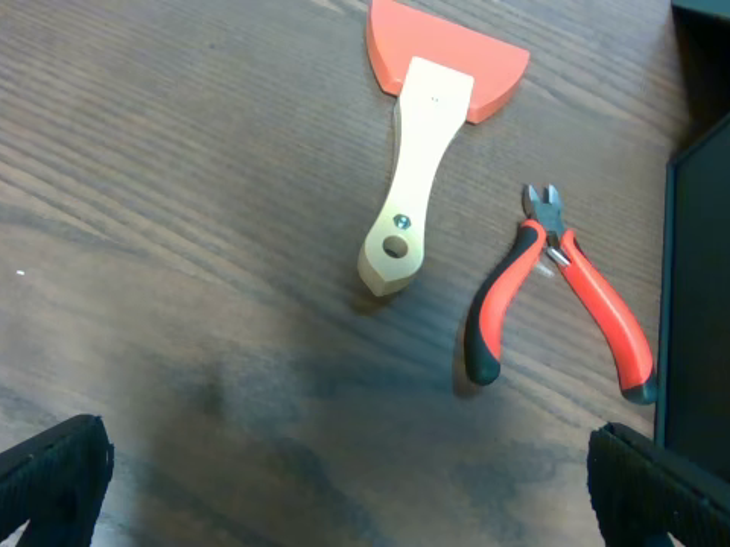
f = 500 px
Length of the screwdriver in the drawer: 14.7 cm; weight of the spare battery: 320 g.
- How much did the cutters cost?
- I can't tell the price of the cutters from a photo.
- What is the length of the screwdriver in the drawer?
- 14.7 cm
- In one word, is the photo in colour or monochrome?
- Colour
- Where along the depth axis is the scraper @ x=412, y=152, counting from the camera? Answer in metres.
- 0.221 m
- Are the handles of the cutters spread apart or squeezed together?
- The handles are spread apart.
